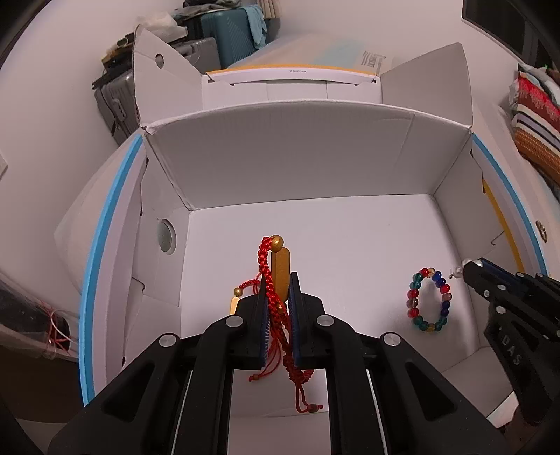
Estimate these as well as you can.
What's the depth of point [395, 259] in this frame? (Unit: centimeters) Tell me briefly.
Point [395, 259] appears at a camera distance of 20.3 cm.
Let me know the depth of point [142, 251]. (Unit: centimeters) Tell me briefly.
From the viewpoint of this photo, point [142, 251] is 13.9 cm away.
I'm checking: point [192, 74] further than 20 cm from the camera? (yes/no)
yes
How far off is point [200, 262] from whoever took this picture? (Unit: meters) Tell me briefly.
The camera is separated from point [200, 262] by 0.209 m.
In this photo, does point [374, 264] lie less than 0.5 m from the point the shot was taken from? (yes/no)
yes
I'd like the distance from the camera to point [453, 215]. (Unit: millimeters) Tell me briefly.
In this image, the depth of point [453, 215] is roughly 207 mm.
